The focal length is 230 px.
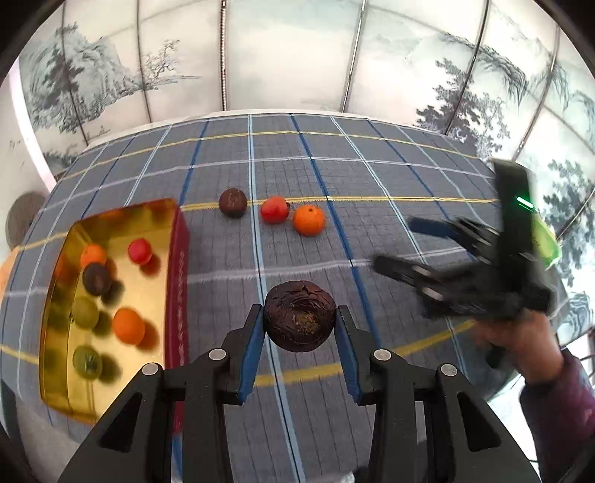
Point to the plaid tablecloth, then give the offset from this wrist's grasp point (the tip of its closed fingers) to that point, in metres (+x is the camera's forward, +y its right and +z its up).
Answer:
(372,167), offset (0.251, 0.134, 0.187)

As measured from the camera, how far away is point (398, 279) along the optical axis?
0.541 ft

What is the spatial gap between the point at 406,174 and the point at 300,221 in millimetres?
272

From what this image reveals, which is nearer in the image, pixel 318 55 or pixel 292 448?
pixel 292 448

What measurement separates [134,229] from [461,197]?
57.1 cm

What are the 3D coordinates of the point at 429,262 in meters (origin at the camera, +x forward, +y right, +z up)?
(0.268, 0.174, -0.014)

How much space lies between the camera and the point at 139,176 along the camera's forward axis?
32.0cm

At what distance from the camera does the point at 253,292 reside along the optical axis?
221mm

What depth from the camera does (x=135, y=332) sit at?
15.8 centimetres

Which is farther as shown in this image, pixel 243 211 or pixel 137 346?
pixel 243 211

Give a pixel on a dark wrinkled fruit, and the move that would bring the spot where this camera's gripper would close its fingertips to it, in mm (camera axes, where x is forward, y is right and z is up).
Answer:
(299, 320), offset (-24, 1, 2)

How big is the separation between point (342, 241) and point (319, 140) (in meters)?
0.26

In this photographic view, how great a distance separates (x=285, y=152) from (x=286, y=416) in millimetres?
386

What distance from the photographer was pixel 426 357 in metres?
0.19

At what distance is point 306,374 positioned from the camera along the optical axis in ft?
0.59

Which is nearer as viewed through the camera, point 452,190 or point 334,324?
point 334,324

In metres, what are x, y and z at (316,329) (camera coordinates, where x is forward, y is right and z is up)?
(0.107, 0.009, -0.038)

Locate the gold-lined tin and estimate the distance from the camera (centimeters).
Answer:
(179, 260), 20.1 centimeters

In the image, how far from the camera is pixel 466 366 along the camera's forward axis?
0.608 ft

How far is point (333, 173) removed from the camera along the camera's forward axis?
0.35 m
